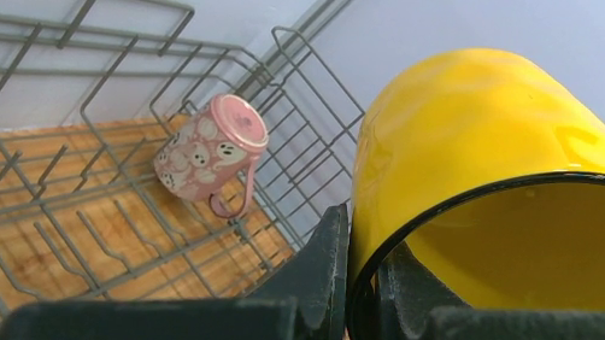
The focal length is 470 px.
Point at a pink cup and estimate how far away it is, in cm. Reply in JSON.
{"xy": [221, 142], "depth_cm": 53.0}
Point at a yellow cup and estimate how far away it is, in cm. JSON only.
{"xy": [501, 174], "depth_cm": 10.3}
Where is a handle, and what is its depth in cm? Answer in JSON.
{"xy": [218, 206], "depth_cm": 60.3}
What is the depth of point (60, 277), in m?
0.441
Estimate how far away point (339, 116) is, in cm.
76.0
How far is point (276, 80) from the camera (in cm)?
75.4
